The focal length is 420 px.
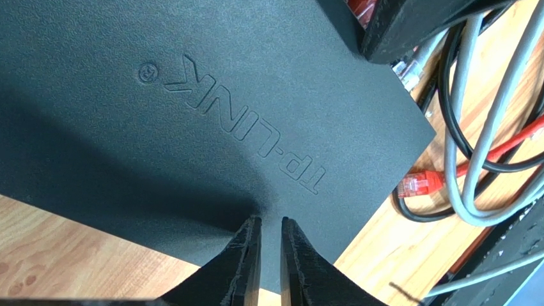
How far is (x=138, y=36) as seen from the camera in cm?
10.3

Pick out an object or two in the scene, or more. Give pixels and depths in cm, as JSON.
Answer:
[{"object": "switch", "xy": [144, 87], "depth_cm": 10.9}]

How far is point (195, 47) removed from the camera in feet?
0.368

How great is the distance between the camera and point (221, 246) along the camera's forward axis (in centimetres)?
14.6

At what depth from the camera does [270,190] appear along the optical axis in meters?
0.147

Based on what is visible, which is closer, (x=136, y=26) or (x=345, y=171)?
(x=136, y=26)

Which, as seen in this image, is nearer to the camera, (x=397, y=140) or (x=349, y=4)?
(x=349, y=4)

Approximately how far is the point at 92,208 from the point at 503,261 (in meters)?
0.383

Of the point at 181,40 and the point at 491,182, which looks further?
the point at 491,182

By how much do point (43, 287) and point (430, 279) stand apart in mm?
273

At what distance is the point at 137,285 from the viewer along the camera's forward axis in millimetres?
167

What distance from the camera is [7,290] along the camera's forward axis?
13.8 centimetres

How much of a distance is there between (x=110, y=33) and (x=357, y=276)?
209mm

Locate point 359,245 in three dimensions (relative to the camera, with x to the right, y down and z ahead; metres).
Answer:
(0.052, 0.055, 0.242)

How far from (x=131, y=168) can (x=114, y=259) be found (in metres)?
0.056

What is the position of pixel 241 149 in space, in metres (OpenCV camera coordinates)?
(-0.010, -0.001, 0.134)

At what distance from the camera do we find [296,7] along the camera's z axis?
12.3cm

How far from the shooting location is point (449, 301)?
352 millimetres
